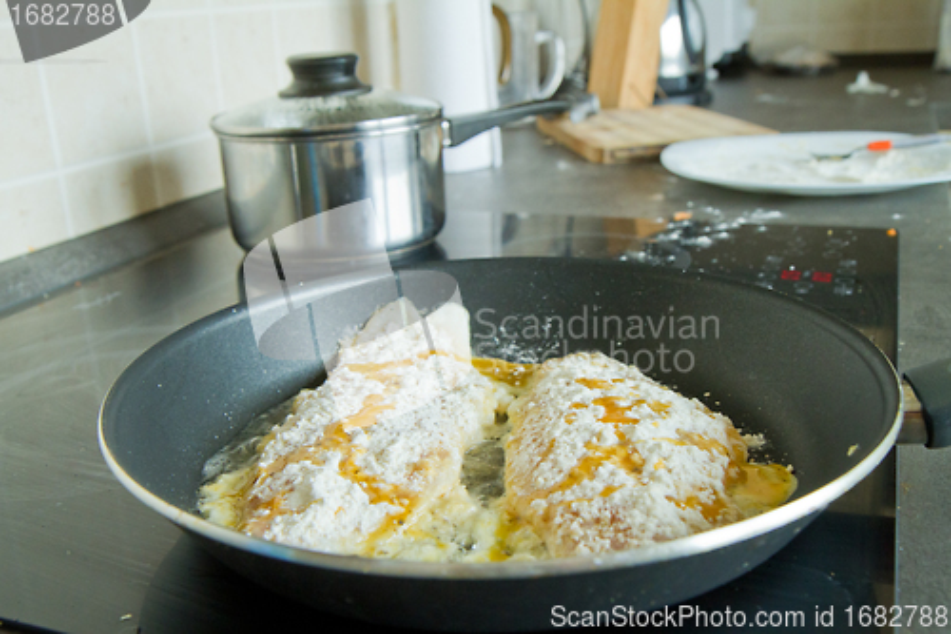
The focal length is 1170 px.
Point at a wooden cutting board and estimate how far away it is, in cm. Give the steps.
Location: (641, 132)
Edges: (543, 132), (775, 130)
Size in the image = sqrt((775 - 543)^2 + (132 - 130)^2) = 232 px
True size ≈ 21.8 cm
Depth = focal length * true size / size in the image = 1170 * 21.8 / 232 = 109.9 cm
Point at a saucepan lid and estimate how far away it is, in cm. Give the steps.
Location: (326, 105)
Edges: (212, 120), (438, 103)
Size in the image = sqrt((438 - 212)^2 + (120 - 103)^2) = 227 px
True size ≈ 13.8 cm
Depth = focal length * true size / size in the image = 1170 * 13.8 / 227 = 71.1 cm
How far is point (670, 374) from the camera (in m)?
0.617
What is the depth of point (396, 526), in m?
0.485
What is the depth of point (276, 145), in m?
0.693
